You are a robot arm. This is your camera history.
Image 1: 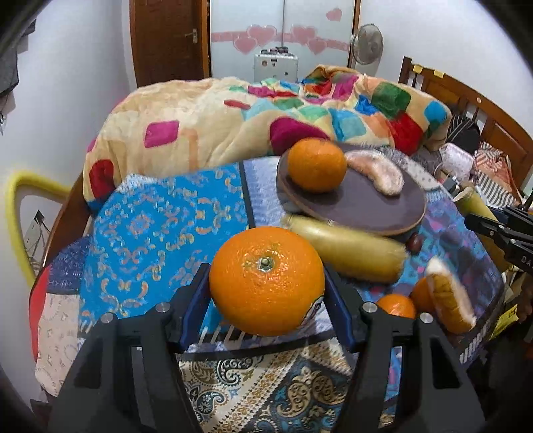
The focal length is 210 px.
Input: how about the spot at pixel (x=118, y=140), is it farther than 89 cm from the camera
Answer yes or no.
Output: no
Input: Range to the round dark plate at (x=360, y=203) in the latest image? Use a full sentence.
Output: The round dark plate at (x=360, y=203) in the latest image has a depth from the camera of 22.0 cm.
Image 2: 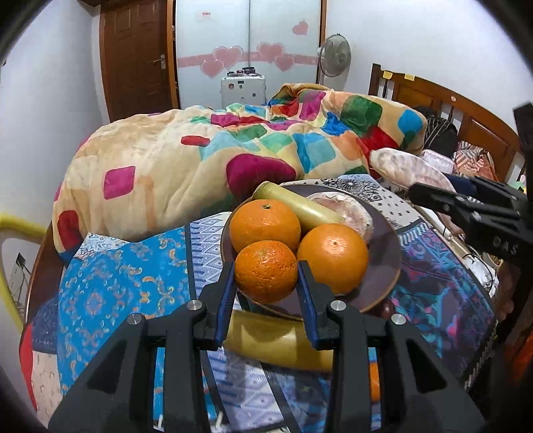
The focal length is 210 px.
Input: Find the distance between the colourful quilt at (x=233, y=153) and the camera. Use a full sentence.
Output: Relative to the camera, the colourful quilt at (x=233, y=153) sits at a depth of 40.3 cm.
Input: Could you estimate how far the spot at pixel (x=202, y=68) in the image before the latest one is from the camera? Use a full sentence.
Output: The depth at the spot at pixel (x=202, y=68) in the image before the latest one is 147.6 cm.
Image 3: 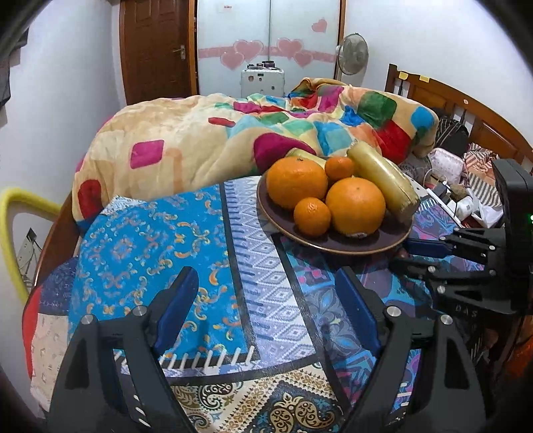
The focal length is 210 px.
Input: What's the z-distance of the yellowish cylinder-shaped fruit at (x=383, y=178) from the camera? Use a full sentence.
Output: The z-distance from the camera to the yellowish cylinder-shaped fruit at (x=383, y=178) is 18.8 cm.
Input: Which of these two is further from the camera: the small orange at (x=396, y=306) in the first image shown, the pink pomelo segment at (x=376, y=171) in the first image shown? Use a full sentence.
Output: Between the pink pomelo segment at (x=376, y=171) in the first image shown and the small orange at (x=396, y=306) in the first image shown, the one that lies farther from the camera is the pink pomelo segment.
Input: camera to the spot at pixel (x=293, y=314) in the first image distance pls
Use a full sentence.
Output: Measured from the camera, the spot at pixel (x=293, y=314) in the first image is 8.3 cm away.
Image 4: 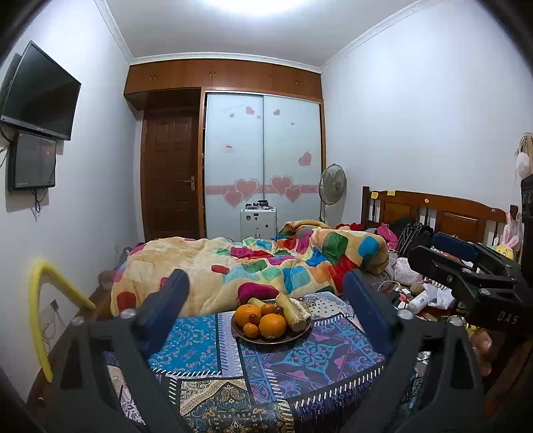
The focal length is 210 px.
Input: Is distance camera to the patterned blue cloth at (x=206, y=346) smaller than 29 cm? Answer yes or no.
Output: no
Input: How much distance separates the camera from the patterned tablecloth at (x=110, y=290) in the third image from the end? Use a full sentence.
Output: The patterned tablecloth at (x=110, y=290) in the third image from the end is at a depth of 16.6 cm.
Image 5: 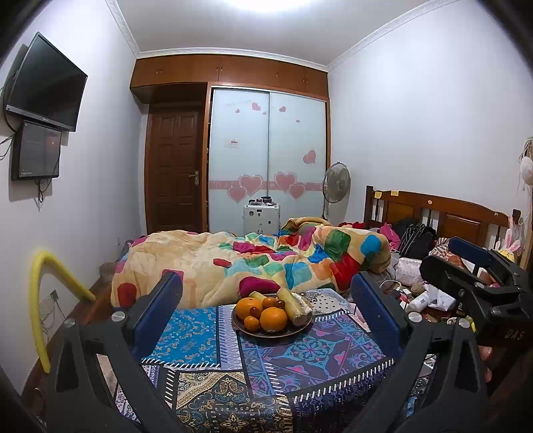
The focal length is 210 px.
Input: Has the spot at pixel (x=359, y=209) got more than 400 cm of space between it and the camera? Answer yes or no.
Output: no
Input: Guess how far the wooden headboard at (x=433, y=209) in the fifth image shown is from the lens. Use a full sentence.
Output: The depth at the wooden headboard at (x=433, y=209) in the fifth image shown is 109.2 cm.
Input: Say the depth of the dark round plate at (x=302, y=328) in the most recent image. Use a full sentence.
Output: The camera sees the dark round plate at (x=302, y=328) in the most recent image at a depth of 39.8 cm.
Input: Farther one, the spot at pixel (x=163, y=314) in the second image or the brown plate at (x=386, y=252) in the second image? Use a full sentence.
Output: Of the spot at pixel (x=163, y=314) in the second image and the brown plate at (x=386, y=252) in the second image, the camera is farther from the brown plate at (x=386, y=252) in the second image.
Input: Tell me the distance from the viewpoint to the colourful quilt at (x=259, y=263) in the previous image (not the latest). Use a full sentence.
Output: Relative to the camera, the colourful quilt at (x=259, y=263) in the previous image (not the latest) sits at a depth of 94.6 cm.
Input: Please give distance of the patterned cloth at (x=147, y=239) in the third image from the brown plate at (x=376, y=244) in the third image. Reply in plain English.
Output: Straight-line distance, the patterned cloth at (x=147, y=239) in the third image to the brown plate at (x=376, y=244) in the third image: 23.8 cm.
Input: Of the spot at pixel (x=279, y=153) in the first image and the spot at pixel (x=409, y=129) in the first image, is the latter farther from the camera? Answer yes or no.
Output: yes
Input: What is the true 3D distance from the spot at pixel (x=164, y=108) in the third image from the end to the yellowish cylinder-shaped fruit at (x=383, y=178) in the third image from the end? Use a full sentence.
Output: Between the spot at pixel (x=164, y=108) in the third image from the end and the yellowish cylinder-shaped fruit at (x=383, y=178) in the third image from the end, the distance is 71.6 cm.
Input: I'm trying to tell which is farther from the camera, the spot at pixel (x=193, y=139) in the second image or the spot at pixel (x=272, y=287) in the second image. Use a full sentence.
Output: In terms of distance to the camera, between the spot at pixel (x=193, y=139) in the second image and the spot at pixel (x=272, y=287) in the second image the larger belongs to the spot at pixel (x=193, y=139) in the second image.
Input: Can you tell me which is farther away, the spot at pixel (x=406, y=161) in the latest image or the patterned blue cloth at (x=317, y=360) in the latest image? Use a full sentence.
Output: Of the spot at pixel (x=406, y=161) in the latest image and the patterned blue cloth at (x=317, y=360) in the latest image, the camera is farther from the spot at pixel (x=406, y=161) in the latest image.
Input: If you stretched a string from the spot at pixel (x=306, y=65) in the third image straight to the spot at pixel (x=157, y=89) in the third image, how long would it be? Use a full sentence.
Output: The Euclidean distance from the spot at pixel (x=306, y=65) in the third image to the spot at pixel (x=157, y=89) in the third image measures 173.1 cm.
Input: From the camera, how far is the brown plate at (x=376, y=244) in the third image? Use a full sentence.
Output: The estimated depth of the brown plate at (x=376, y=244) in the third image from the camera is 17.5 cm.
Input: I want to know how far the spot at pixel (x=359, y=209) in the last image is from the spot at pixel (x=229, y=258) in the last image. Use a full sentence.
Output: Measured in 3D, the distance from the spot at pixel (x=359, y=209) in the last image to the spot at pixel (x=229, y=258) in the last image is 155.4 cm.
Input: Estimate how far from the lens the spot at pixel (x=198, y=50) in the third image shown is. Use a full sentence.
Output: Looking through the camera, the spot at pixel (x=198, y=50) in the third image shown is about 133.7 cm away.
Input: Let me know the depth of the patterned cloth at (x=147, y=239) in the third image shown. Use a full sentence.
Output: The z-distance from the camera to the patterned cloth at (x=147, y=239) in the third image shown is 19.6 cm.
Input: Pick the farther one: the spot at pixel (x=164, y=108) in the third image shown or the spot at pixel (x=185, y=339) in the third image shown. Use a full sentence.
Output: Depth comparison of the spot at pixel (x=164, y=108) in the third image shown and the spot at pixel (x=185, y=339) in the third image shown: the farther is the spot at pixel (x=164, y=108) in the third image shown.
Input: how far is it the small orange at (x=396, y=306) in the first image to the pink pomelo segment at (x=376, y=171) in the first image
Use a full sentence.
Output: As the crow flies, the small orange at (x=396, y=306) in the first image to the pink pomelo segment at (x=376, y=171) in the first image is 18.9 cm.
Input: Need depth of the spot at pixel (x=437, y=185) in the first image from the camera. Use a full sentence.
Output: The range from the camera to the spot at pixel (x=437, y=185) in the first image is 25.9 cm.
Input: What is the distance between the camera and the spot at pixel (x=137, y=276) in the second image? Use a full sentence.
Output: The estimated depth of the spot at pixel (x=137, y=276) in the second image from the camera is 18.1 cm.
